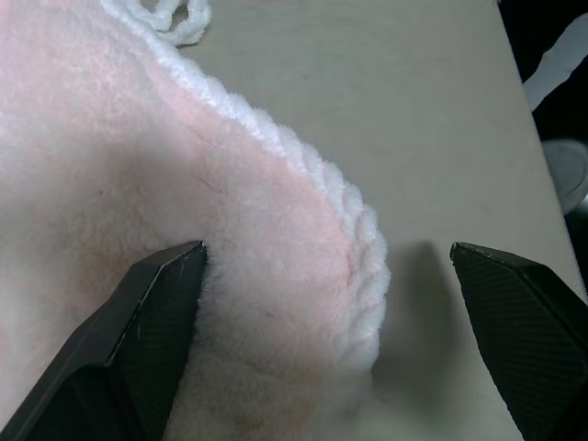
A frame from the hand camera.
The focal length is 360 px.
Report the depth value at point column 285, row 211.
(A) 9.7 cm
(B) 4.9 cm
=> A
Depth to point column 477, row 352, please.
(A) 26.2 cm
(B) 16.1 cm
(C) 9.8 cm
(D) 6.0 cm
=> C
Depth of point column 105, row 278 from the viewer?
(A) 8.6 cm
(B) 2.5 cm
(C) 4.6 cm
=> A
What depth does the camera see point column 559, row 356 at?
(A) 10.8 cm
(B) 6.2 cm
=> B
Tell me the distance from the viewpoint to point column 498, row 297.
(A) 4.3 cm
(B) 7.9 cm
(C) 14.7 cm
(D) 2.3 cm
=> B
